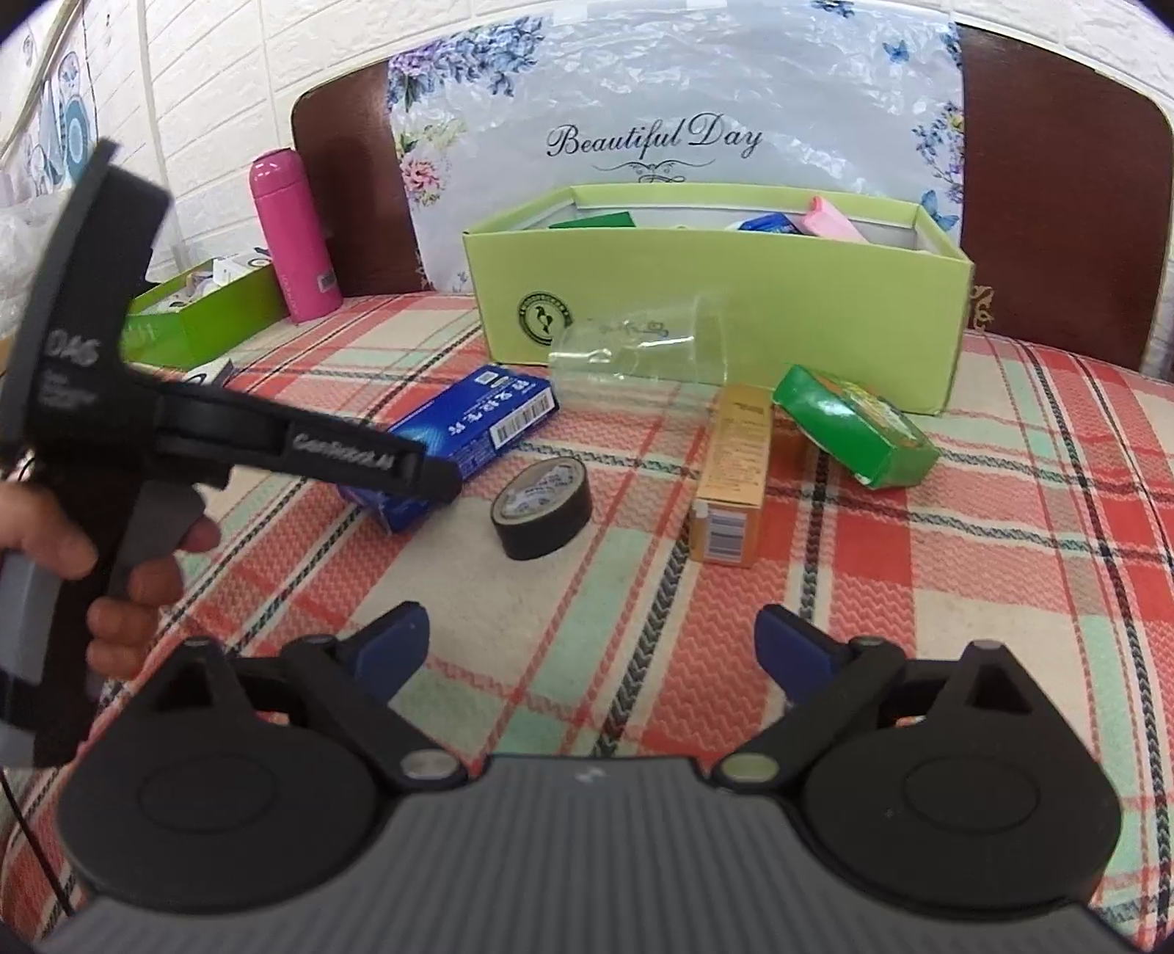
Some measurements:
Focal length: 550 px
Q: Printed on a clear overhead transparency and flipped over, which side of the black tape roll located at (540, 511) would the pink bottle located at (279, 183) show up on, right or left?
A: right
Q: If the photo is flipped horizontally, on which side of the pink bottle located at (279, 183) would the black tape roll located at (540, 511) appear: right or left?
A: left
